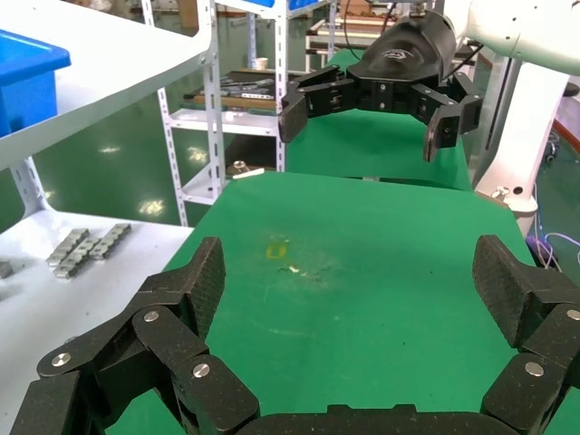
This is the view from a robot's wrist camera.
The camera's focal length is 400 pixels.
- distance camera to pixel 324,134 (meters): 1.28
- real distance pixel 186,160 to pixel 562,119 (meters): 3.13
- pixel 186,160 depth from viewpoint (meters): 2.68
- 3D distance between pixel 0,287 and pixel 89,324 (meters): 0.20
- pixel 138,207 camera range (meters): 2.24
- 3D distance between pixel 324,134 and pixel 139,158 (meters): 1.84
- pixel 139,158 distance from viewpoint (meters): 2.74
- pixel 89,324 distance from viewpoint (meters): 0.64
